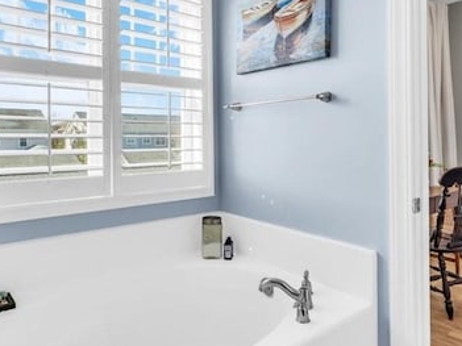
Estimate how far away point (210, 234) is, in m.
2.041
